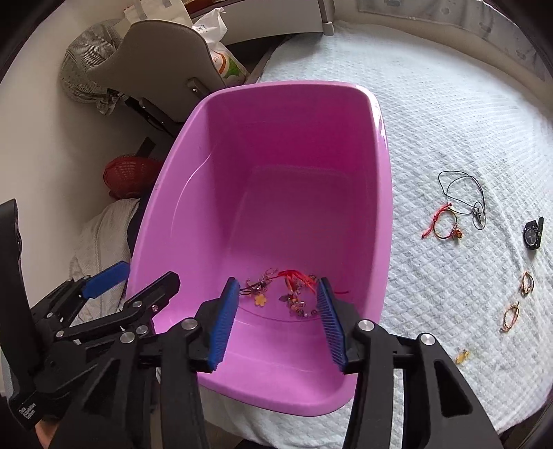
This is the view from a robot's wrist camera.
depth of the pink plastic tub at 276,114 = 27.7 cm
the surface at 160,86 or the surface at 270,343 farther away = the surface at 160,86
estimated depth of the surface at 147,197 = 64.7 cm
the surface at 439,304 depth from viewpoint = 26.5 cm
